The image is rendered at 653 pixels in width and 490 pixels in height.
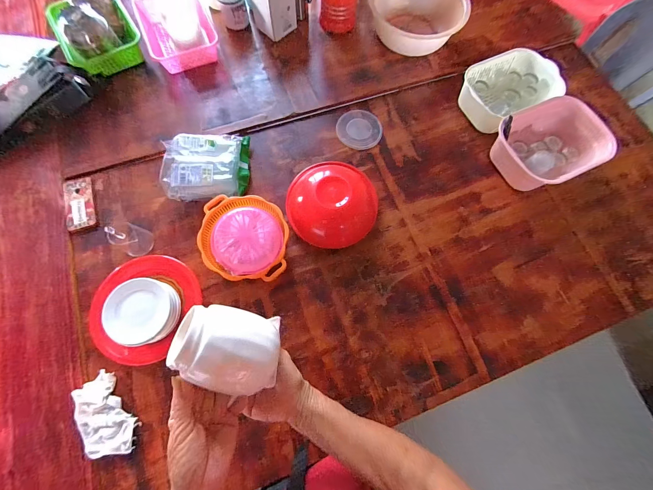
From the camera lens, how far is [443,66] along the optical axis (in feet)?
3.051

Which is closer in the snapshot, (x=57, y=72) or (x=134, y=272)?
(x=134, y=272)

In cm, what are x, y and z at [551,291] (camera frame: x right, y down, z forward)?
(60.4, 12.6, 74.4)

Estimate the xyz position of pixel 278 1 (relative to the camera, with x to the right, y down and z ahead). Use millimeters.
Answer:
(-152, -771, 875)

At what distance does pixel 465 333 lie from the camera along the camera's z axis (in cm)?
70.2

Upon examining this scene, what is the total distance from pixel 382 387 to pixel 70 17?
1.308 meters

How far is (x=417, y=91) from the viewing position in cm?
95.0

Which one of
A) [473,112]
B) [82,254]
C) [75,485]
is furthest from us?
[473,112]

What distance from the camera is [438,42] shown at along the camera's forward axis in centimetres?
93.6

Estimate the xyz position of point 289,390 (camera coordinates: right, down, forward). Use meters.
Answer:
(-0.049, 0.189, 0.360)

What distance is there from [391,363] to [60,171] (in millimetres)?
1060

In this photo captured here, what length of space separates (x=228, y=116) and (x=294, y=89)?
0.231m

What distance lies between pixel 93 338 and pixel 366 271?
695mm

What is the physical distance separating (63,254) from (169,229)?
273mm

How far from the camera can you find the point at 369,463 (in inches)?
12.90

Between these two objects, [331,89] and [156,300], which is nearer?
[156,300]

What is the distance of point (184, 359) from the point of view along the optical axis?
0.909ft

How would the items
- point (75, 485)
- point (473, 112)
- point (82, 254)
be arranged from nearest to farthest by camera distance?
point (75, 485) → point (82, 254) → point (473, 112)

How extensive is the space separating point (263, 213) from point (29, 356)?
0.661 m

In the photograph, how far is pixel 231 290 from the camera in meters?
0.717

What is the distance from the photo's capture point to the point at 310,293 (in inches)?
28.86

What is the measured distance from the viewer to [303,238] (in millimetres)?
753

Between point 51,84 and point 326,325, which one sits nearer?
point 326,325
